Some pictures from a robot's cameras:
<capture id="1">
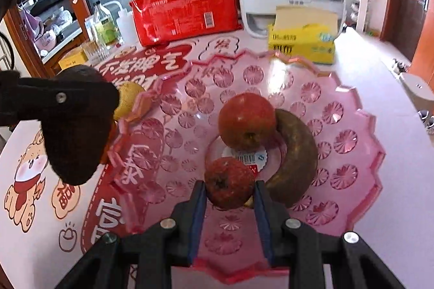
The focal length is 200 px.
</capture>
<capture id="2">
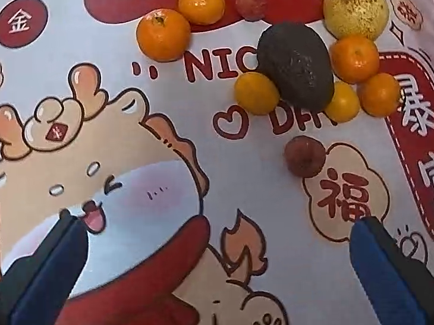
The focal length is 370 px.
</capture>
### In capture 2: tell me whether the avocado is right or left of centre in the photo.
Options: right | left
right

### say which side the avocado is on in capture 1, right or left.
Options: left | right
left

